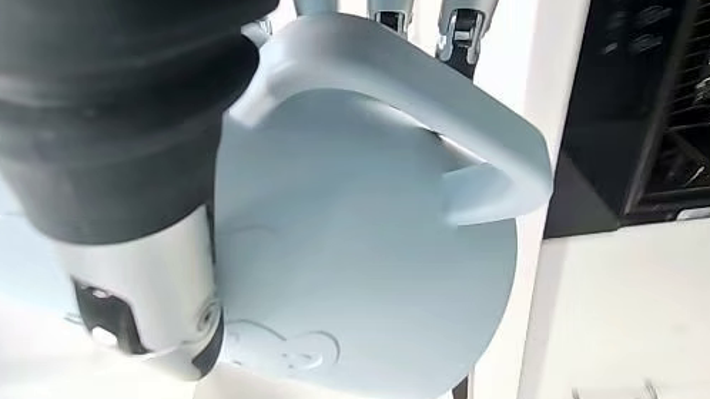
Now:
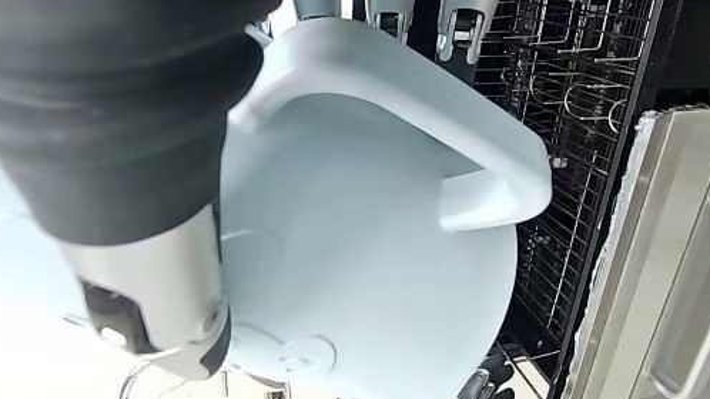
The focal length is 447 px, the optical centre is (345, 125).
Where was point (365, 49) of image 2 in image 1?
moved
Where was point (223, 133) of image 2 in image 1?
on the gripper
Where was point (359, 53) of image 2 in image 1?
moved
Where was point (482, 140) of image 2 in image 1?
moved
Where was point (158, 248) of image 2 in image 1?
on the gripper
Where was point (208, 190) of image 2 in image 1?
on the gripper
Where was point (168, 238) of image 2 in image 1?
on the gripper
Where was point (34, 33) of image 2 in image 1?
on the gripper
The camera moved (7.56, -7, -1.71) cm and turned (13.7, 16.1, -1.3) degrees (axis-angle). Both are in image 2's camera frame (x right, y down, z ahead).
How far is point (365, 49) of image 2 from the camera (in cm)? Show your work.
Match in image 1: it moved, so can't triangulate
Estimated depth ≈ 9.5 cm
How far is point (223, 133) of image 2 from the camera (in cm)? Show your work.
Match in image 1: it moves with the camera, so can't triangulate
Estimated depth ≈ 6.6 cm
